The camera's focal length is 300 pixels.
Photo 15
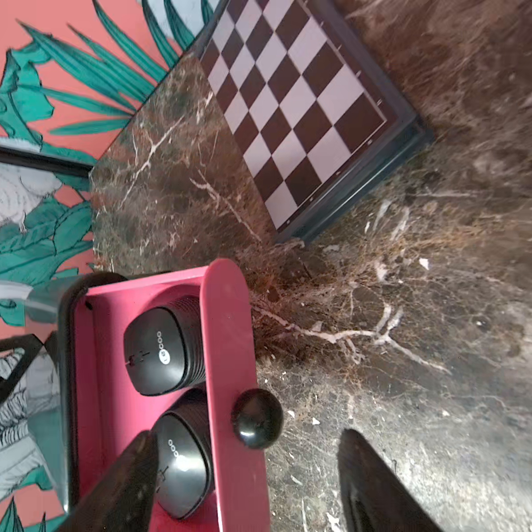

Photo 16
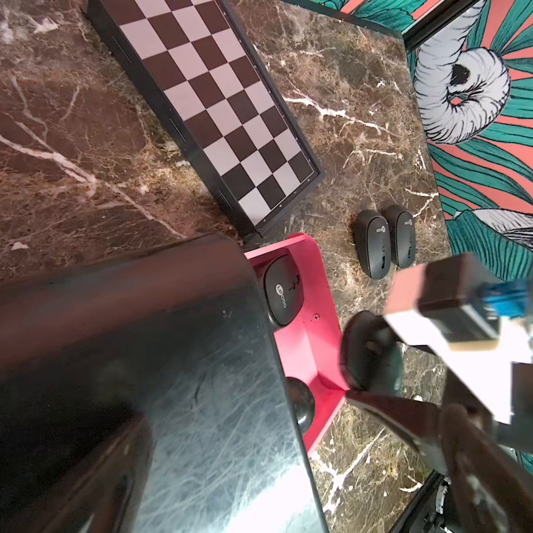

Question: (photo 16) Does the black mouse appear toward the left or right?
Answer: Right

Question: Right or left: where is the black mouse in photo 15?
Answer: Left

